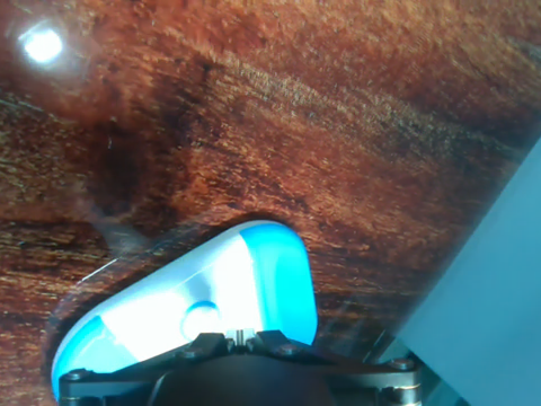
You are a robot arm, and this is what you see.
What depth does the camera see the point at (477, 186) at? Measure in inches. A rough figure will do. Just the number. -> 18
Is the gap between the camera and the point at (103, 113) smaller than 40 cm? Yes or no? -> yes
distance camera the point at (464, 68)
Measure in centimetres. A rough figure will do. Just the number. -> 37
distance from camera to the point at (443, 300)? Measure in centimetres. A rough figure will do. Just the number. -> 57
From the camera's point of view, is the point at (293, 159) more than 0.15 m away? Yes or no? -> yes
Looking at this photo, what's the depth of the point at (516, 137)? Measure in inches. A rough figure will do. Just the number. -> 18
